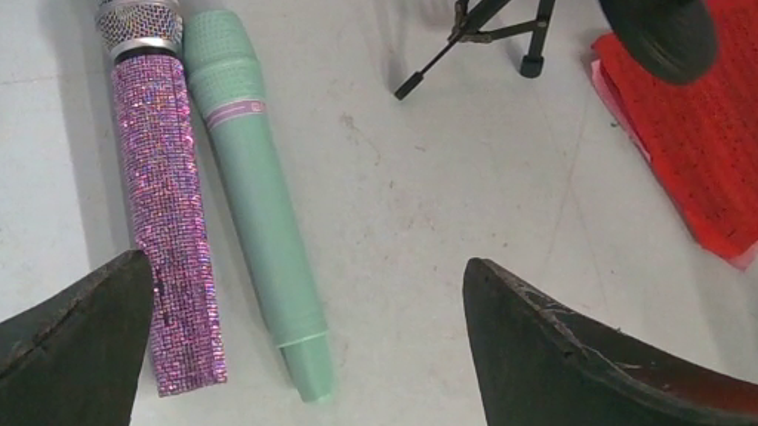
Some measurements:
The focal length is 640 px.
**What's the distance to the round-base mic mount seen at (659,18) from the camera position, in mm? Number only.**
425

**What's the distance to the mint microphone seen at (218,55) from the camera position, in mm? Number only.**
368

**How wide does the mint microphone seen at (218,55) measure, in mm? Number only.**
35

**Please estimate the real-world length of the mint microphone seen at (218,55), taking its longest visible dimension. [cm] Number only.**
23.1

